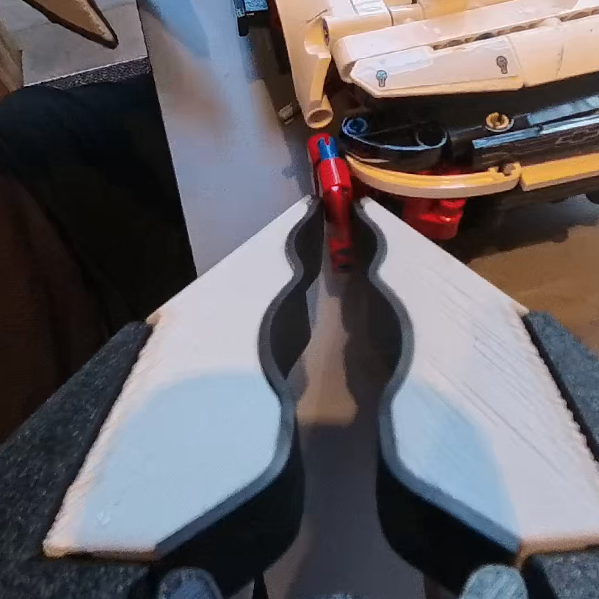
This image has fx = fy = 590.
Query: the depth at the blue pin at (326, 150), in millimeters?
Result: roughly 143 millimeters
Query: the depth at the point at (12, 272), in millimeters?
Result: roughly 235 millimeters
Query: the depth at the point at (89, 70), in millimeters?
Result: roughly 1122 millimeters
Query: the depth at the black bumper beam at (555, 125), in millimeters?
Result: roughly 130 millimeters
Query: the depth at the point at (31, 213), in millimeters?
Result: roughly 268 millimeters
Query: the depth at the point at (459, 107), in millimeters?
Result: roughly 136 millimeters
